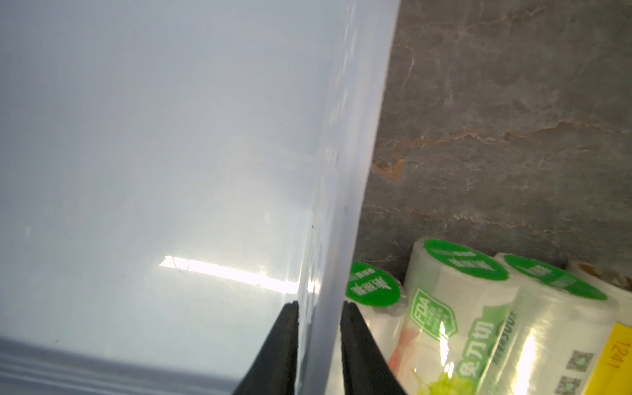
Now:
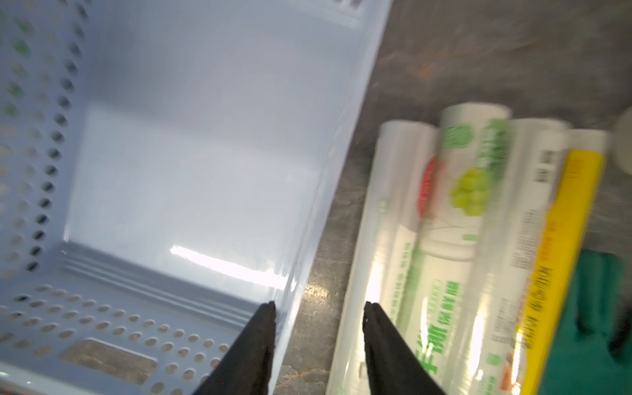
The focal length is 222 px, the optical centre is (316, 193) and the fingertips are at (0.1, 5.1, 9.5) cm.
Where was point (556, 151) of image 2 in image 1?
[592, 352]
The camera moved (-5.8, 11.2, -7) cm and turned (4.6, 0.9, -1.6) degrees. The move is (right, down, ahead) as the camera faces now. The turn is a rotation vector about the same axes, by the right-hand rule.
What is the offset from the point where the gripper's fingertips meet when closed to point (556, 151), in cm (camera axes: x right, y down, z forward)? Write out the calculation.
Match in image 1: (592, 352)
Lens distortion: small
Corrected for the turn = (592, 352) rotated by (-4.6, -0.9, 1.6) degrees = (596, 385)
Shift in y = 385 − 151 = 234 px
Pixels from centre = 385 − 193 = 192 px
Depth = (focal length × move down − pixels from centre × move ahead) / shift = (222 × 11.2 − 192 × (-7)) / 234 = (2486.4 − (-1344)) / 234 = 3830.4 / 234 = 16.4 cm
Right of the camera ≈ 17.8 cm
Down from the camera ≈ -2.9 cm
Offset = (right, down, depth) − fingertips = (17.8, -2.9, 16.4) − (0.1, 5.1, 9.5) = (17.7, -8.0, 6.9) cm
Between the fingers? no
